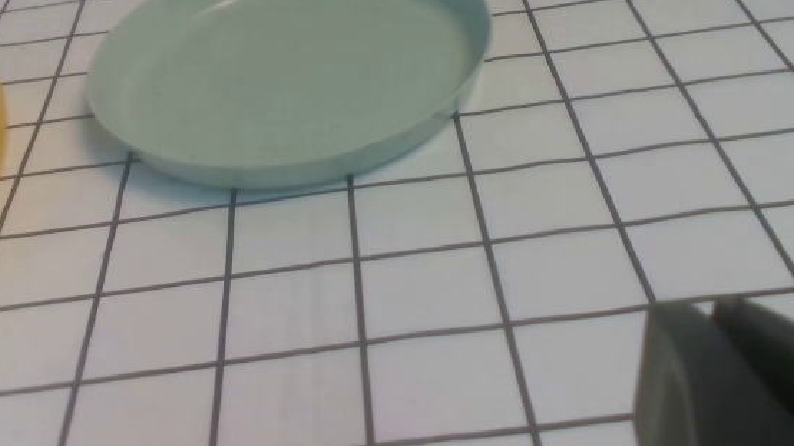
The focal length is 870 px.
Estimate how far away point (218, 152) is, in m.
0.38
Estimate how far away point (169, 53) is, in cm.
43.9
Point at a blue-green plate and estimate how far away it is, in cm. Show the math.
Pixel: (287, 68)
Edges: (87, 95), (488, 42)
Apparent size = √((488 − 87)² + (95 − 42)²) = 404 px
True size ≈ 18.3 cm
Depth = focal length × true size ÷ apparent size = 870 × 18.3 ÷ 404 = 39.4 cm
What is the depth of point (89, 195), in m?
0.37
